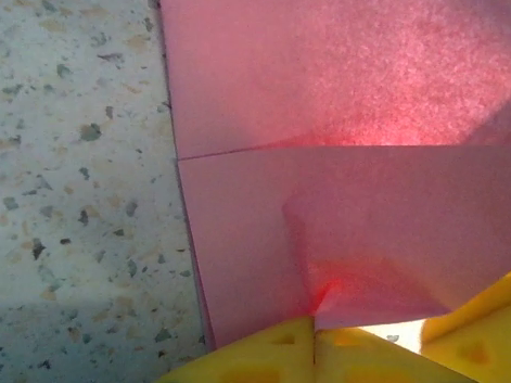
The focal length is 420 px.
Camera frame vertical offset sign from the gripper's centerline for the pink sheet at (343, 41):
up
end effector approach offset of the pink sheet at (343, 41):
2.5 cm
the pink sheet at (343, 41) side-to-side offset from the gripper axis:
right: 0.6 cm
